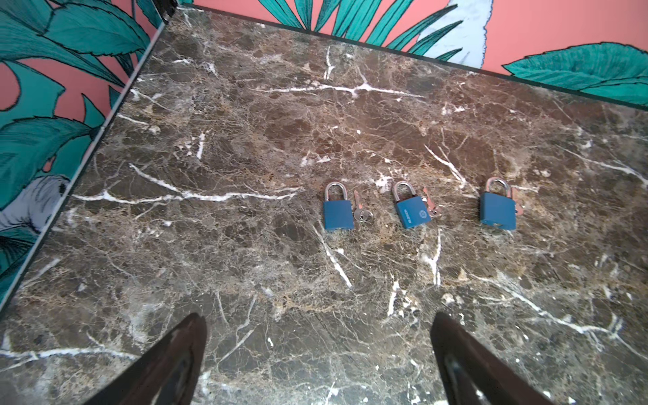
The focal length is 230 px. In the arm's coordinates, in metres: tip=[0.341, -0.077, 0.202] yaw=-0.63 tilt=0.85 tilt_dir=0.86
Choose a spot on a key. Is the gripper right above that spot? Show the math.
Key: pixel (360, 210)
Spot straight below the gripper: (300, 305)
Gap right in the picture ≈ 0.080 m
Gap up in the picture ≈ 0.111 m
Picture right, in the arm's axes = (cos(yaw), sin(yaw)) = (cos(-0.63), sin(-0.63)) = (0.808, -0.589)
Picture up, in the arm's axes = (-sin(yaw), cos(yaw)) = (0.589, 0.808)
Move = gap right * picture right + gap up * picture up = 0.080 * (0.808, -0.589) + 0.111 * (0.589, 0.808) = (0.130, 0.043) m
Goal = tip + move = (0.341, -0.077) + (0.130, 0.043) = (0.471, -0.034) m
Distance to move = sqrt(0.130^2 + 0.043^2) = 0.137 m
Lined up (within 0.02 m)? 0.137 >= 0.02, so no
